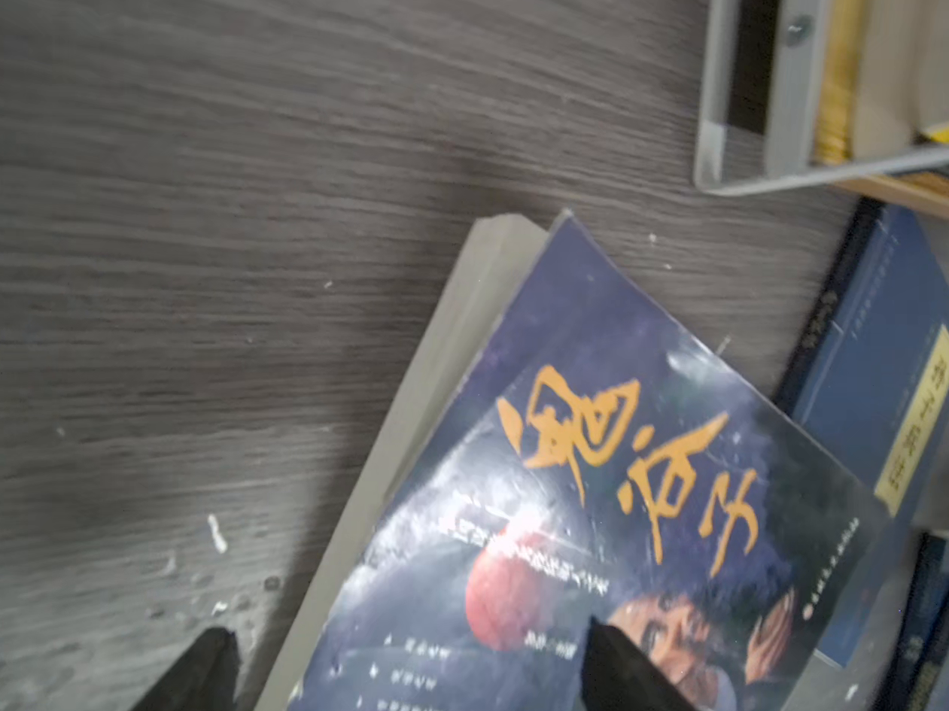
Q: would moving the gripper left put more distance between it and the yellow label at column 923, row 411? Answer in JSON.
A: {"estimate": true}
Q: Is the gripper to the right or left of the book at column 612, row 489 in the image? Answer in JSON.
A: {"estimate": "left"}
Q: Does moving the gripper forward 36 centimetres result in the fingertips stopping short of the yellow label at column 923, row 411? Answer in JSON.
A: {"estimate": false}
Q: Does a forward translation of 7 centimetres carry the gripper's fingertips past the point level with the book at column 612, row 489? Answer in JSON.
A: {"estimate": true}
